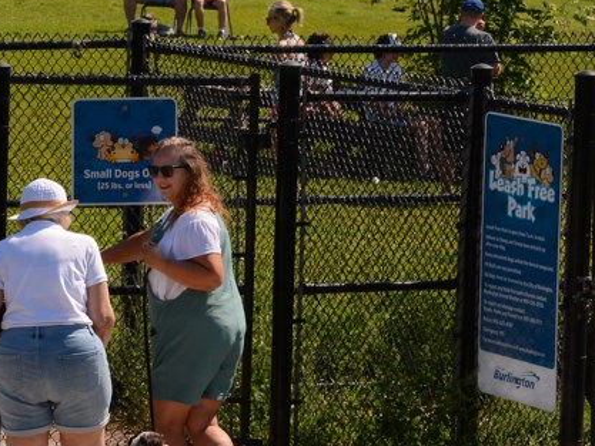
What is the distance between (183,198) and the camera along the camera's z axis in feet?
52.0

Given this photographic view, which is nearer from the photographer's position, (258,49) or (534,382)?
(534,382)

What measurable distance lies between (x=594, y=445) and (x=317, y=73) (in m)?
2.18

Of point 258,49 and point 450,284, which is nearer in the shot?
point 450,284

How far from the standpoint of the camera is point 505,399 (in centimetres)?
1809

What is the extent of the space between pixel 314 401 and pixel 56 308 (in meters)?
3.96

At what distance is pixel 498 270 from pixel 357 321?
4.56 ft

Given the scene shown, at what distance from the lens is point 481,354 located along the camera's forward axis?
58.8 feet

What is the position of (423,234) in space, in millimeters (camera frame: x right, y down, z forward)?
(608, 55, 18979)

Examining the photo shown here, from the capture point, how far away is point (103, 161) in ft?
58.0

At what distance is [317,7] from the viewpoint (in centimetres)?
6261

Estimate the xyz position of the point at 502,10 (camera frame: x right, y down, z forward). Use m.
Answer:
(1.91, -1.98, 36.46)

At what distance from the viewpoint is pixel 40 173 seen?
3298cm

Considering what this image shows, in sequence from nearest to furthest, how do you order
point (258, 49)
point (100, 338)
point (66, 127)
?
point (100, 338) → point (258, 49) → point (66, 127)

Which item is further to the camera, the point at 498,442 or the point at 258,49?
the point at 258,49

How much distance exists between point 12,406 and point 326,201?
3.99 metres

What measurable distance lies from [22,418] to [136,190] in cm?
322

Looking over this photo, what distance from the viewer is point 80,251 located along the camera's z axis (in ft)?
48.1

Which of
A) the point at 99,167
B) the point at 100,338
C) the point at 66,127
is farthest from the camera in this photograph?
the point at 66,127

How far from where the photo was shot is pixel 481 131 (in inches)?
701

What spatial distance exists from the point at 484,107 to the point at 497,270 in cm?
75

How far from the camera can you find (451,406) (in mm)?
18181

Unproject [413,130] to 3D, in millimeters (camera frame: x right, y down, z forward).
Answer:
(615, -494, 20857)
